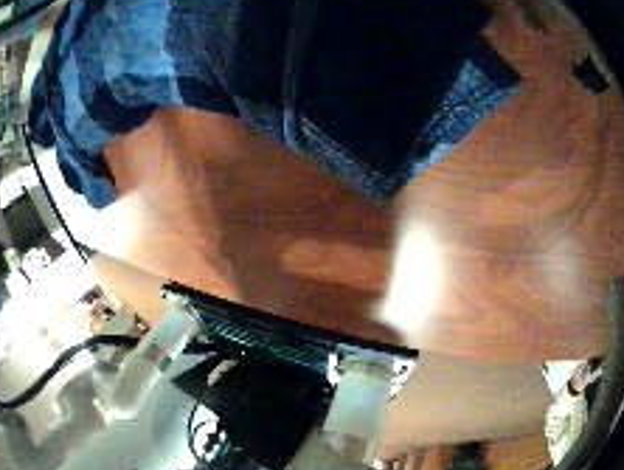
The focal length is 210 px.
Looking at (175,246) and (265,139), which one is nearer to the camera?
(265,139)

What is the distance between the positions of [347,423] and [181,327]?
1.363 ft

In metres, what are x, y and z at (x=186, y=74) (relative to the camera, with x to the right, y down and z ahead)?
(-0.061, -0.087, 0.083)

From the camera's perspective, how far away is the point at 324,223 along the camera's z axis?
151 millimetres

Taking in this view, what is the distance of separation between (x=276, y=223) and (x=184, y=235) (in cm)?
12.7

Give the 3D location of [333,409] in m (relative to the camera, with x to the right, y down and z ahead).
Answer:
(0.048, 0.281, 0.285)

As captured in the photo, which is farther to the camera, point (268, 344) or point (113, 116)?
point (268, 344)

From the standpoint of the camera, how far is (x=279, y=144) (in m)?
0.130

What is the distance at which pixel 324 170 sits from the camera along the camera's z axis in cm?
13.1

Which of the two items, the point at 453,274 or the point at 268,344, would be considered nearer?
the point at 453,274

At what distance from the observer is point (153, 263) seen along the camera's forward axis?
284mm

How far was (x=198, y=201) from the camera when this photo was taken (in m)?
0.177

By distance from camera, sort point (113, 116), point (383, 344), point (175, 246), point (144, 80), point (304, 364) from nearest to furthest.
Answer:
1. point (144, 80)
2. point (113, 116)
3. point (175, 246)
4. point (383, 344)
5. point (304, 364)

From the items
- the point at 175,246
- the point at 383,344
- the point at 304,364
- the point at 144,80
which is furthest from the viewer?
the point at 304,364

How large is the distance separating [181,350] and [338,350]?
0.380 meters

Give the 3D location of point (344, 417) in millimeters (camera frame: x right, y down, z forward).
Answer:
(62, 267, 253)

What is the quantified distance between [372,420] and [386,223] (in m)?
0.299

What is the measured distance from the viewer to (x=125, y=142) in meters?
0.162

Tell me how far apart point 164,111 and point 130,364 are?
50.2 centimetres

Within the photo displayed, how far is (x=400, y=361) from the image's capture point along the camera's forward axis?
28.4 cm

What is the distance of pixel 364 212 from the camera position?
0.452 ft

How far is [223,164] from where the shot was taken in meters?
0.148

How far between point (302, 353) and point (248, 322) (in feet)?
0.399
